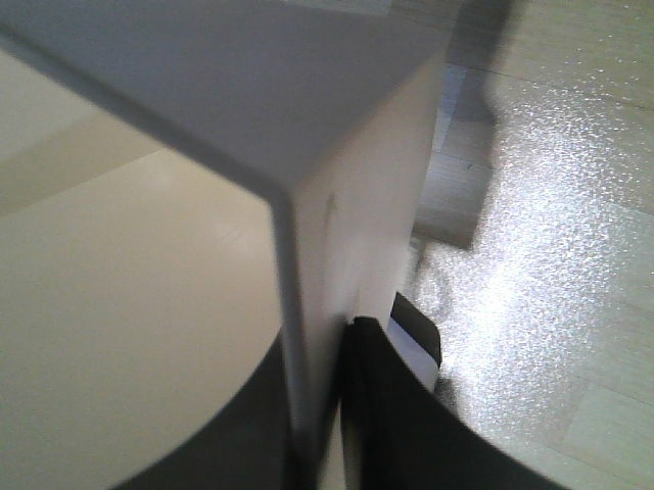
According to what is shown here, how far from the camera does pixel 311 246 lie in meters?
0.076

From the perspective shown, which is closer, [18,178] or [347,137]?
[347,137]

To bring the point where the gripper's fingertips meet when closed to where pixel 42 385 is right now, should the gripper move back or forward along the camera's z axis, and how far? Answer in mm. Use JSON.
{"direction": "forward", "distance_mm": 131}

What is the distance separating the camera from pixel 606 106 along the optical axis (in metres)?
0.674

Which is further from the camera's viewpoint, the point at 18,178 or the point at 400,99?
the point at 18,178

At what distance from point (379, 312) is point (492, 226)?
0.574 meters

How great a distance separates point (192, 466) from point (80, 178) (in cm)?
35.3

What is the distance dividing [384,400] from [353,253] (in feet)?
0.130

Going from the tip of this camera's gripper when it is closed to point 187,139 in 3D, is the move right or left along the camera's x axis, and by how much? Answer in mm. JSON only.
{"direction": "left", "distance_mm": 20}

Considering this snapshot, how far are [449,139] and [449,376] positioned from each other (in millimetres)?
367

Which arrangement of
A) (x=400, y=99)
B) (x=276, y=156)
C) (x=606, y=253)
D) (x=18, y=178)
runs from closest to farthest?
(x=276, y=156) < (x=400, y=99) < (x=18, y=178) < (x=606, y=253)

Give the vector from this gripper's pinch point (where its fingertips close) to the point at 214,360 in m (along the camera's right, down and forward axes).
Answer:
(-0.064, 0.043, 0.160)

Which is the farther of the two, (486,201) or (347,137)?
(486,201)

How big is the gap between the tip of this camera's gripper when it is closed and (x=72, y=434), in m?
0.182

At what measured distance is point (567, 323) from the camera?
72.3 centimetres

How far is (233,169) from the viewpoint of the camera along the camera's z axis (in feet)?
0.221

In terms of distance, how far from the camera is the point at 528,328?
0.743 metres

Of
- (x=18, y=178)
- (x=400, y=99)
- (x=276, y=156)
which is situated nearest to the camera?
(x=276, y=156)

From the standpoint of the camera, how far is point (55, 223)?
33.9cm

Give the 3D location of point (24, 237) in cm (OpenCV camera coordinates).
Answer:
(-19.1, 0.6, 31.8)

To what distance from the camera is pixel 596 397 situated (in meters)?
0.723

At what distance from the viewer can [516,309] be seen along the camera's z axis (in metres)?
0.746

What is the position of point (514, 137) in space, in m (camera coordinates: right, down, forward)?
(0.261, -0.129, 0.718)

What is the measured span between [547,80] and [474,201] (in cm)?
19.0

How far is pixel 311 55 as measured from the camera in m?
0.123

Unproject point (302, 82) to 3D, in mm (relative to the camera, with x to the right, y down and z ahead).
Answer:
(-5, -30, 104)

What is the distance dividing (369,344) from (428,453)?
0.035m
